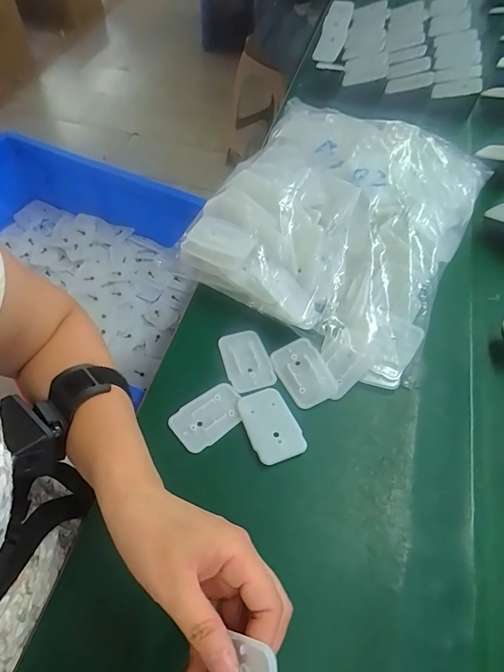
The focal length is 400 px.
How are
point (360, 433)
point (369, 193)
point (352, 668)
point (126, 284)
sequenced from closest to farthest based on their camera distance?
point (352, 668) < point (360, 433) < point (369, 193) < point (126, 284)

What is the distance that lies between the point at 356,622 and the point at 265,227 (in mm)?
353

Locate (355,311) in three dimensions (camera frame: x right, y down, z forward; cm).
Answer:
(10.0, -2.2, 39.9)

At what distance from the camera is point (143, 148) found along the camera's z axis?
1.752 meters

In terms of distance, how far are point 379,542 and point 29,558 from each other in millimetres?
269

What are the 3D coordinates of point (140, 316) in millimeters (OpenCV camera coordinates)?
(-200, -32, 709)

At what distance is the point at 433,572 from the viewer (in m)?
0.284

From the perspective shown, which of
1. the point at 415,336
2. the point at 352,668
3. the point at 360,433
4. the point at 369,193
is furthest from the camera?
the point at 369,193

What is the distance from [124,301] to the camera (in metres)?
0.714

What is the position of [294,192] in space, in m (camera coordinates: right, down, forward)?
(0.042, -0.142, 0.425)

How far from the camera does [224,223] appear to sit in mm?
435

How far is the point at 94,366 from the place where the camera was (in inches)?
11.72

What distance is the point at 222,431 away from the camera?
0.350 m

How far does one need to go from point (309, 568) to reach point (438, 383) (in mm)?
209

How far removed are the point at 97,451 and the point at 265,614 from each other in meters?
0.135

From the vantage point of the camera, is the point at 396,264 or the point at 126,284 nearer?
the point at 396,264

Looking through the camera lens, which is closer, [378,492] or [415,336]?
[378,492]

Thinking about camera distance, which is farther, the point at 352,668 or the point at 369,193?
the point at 369,193

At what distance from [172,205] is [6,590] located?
63.3 centimetres

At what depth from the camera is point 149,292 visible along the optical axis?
2.455ft

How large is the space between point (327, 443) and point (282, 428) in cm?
4.0

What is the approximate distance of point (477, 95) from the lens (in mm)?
643

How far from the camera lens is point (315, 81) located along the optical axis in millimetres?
707
